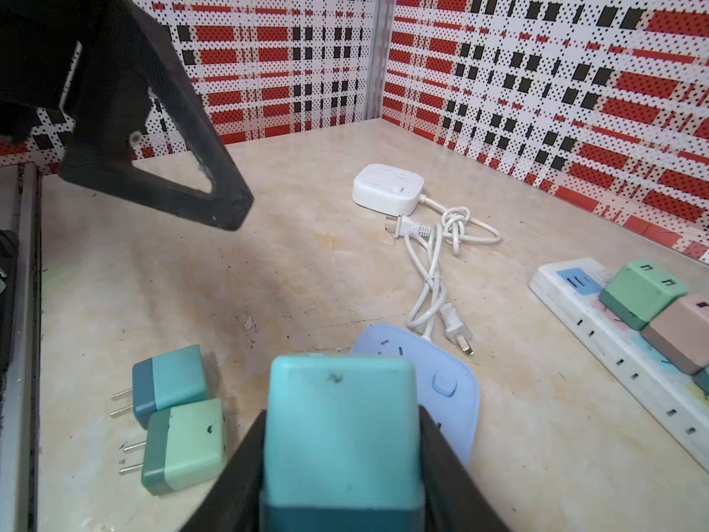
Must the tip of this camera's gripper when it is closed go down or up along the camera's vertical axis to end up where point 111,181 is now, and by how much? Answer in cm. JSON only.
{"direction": "up", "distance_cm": 8.1}

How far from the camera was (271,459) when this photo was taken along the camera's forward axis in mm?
71

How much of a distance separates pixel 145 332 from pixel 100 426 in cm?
7.8

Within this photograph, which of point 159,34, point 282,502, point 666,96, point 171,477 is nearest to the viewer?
point 282,502

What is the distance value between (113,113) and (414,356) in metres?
0.228

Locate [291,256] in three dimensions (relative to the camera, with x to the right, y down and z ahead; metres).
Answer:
(-0.078, -0.011, 0.356)

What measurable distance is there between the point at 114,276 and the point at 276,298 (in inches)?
6.97

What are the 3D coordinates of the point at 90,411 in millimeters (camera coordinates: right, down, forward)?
(-196, 100, 207)

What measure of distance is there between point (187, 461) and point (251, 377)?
2.99 inches

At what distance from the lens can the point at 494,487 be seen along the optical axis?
0.690 ft

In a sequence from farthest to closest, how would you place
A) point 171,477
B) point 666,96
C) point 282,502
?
1. point 666,96
2. point 171,477
3. point 282,502

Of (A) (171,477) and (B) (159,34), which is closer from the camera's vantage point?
(B) (159,34)

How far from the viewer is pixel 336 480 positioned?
72mm

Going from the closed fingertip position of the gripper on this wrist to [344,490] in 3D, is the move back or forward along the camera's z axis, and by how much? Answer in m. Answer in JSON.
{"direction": "back", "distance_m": 0.024}

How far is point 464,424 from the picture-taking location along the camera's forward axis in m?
0.207

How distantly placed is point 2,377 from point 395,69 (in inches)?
33.73

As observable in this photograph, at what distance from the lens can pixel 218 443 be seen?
0.182m

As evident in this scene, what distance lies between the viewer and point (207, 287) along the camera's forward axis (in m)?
0.304

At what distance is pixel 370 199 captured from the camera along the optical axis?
0.442 m

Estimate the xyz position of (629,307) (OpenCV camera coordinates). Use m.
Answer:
(0.248, 0.035, 0.289)

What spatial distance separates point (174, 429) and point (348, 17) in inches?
31.25

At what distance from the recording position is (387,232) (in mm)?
416

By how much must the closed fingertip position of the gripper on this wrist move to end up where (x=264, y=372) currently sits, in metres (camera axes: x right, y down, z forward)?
(-0.070, 0.034, 0.151)

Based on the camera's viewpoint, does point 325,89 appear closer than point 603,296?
No

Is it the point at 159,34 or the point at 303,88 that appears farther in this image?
the point at 303,88

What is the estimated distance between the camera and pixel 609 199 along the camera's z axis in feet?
1.810

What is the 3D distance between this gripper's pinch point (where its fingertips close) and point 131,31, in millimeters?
145
